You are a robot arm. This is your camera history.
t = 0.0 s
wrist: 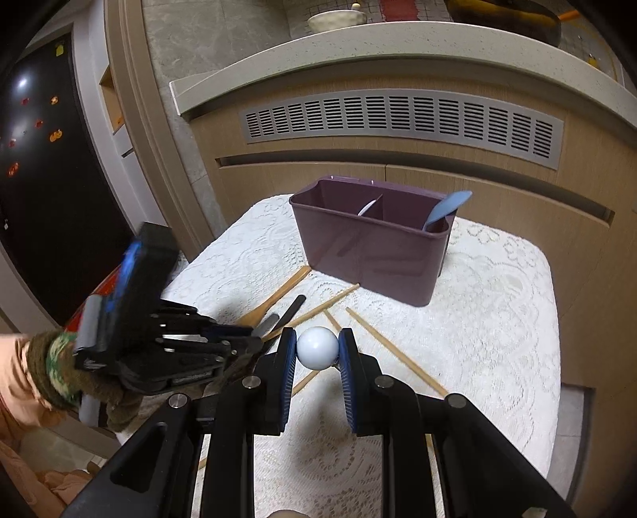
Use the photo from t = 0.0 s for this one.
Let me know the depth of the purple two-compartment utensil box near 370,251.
25.6cm

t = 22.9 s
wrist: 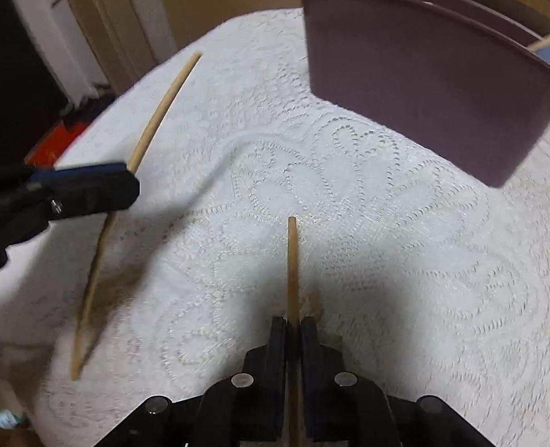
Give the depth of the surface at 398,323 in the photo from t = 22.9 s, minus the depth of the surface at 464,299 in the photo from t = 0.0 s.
-13.6cm

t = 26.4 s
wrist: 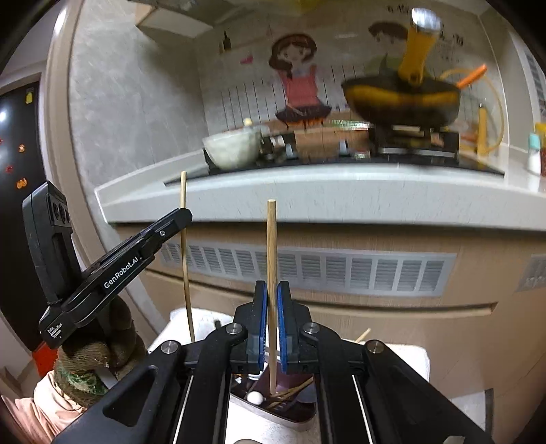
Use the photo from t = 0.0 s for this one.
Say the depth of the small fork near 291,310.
30.0cm

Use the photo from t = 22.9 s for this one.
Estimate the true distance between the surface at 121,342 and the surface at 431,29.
25.1cm

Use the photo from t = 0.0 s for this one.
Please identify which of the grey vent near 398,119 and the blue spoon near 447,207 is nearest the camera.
the blue spoon

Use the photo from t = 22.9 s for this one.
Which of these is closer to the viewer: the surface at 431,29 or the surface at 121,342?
the surface at 431,29

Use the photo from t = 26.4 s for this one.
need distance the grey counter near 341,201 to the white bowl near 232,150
22.4cm

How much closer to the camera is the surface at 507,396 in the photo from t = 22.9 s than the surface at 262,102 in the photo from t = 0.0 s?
30.1cm

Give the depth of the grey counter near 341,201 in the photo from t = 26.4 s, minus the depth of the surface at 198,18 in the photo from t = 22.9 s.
-19.5cm

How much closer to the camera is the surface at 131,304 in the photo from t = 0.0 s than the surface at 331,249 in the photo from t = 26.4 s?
17.1cm

